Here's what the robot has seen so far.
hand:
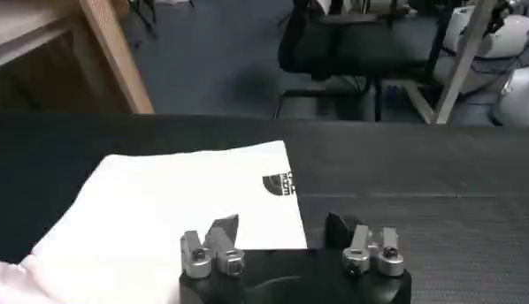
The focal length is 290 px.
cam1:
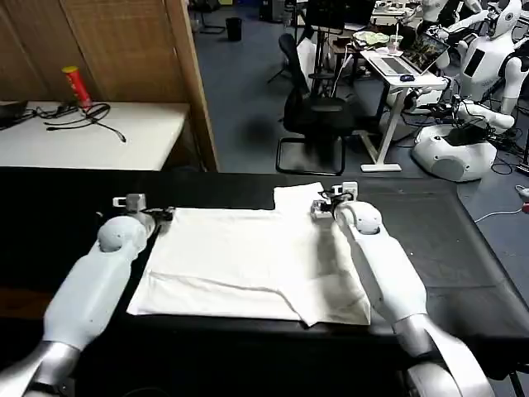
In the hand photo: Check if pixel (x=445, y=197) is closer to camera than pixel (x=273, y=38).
yes
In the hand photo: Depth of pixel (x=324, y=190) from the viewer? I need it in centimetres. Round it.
Roughly 35 cm.
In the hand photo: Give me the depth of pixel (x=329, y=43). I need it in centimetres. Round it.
130 cm, roughly.
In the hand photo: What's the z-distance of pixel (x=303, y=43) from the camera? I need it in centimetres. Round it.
About 133 cm.
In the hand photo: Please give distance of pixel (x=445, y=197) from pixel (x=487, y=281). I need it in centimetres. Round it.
I'd say 10 cm.
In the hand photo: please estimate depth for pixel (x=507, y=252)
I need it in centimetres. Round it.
I'd estimate 28 cm.
